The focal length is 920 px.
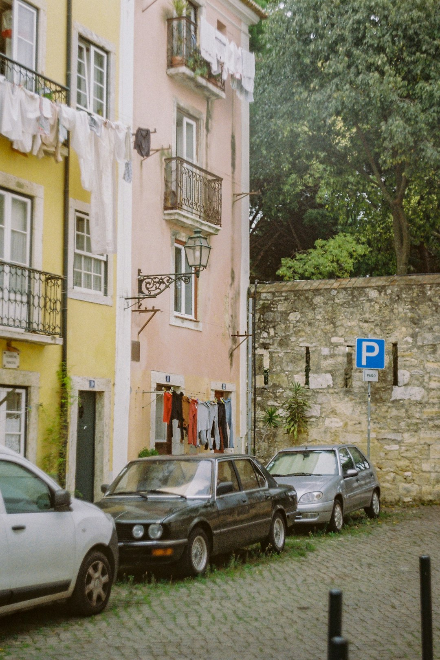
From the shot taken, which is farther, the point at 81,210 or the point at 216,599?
the point at 81,210

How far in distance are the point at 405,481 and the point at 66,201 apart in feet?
33.9

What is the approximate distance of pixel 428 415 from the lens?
21078mm

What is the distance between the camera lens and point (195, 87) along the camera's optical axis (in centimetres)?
2088

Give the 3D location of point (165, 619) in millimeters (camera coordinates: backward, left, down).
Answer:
(-8516, 508, 2679)

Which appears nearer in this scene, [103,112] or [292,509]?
[292,509]

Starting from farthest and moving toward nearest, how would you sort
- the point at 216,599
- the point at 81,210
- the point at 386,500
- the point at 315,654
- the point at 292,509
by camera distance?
the point at 386,500 > the point at 81,210 > the point at 292,509 > the point at 216,599 > the point at 315,654

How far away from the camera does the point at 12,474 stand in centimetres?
794

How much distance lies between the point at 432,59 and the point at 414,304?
25.5ft

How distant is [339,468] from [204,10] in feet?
37.7

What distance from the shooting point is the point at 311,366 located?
2242 cm

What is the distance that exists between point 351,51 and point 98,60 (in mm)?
9939

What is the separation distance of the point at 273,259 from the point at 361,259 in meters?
4.97

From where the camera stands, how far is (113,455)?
17.3 m

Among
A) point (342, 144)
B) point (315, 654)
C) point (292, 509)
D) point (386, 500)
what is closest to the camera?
point (315, 654)

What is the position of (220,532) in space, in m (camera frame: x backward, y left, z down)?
(-11.30, 0.00, 2.49)

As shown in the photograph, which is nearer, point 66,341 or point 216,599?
point 216,599

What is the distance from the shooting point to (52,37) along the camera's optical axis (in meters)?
16.2

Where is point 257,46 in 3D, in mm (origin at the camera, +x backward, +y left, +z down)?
(-30016, -1218, -9257)

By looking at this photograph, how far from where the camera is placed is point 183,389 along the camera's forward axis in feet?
65.5

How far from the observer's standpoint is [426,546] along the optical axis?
1397 centimetres

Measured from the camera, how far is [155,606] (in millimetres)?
9148

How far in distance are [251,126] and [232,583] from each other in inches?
827
